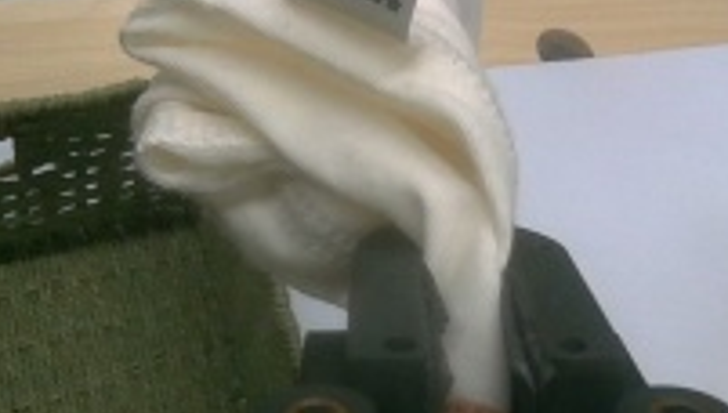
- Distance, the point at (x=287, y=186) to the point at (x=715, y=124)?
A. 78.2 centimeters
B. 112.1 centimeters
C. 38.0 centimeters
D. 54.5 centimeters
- D
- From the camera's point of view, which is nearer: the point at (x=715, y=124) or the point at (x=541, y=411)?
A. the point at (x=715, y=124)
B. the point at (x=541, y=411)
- B
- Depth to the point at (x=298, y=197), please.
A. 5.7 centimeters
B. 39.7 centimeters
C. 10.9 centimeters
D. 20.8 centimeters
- C
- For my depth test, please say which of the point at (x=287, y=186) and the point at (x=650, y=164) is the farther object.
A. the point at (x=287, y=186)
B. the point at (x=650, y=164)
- B
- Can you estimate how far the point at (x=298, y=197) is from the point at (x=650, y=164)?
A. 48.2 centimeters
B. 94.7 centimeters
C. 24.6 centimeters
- A
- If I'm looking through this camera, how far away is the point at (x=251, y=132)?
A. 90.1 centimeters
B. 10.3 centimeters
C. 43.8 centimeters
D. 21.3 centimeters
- B
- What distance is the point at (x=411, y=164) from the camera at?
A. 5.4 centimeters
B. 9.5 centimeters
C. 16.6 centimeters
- B
